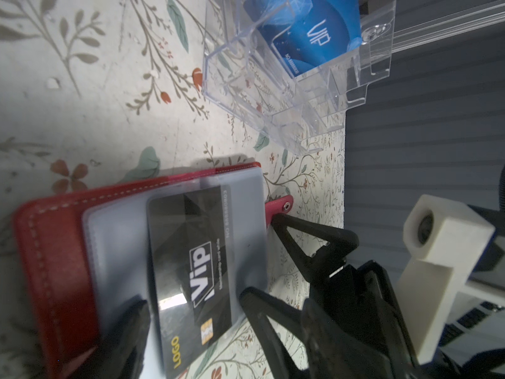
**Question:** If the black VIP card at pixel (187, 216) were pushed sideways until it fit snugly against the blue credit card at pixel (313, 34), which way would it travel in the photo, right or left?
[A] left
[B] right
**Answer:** B

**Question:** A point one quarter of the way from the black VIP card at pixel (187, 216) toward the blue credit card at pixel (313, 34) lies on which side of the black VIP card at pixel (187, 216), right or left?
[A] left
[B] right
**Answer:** B

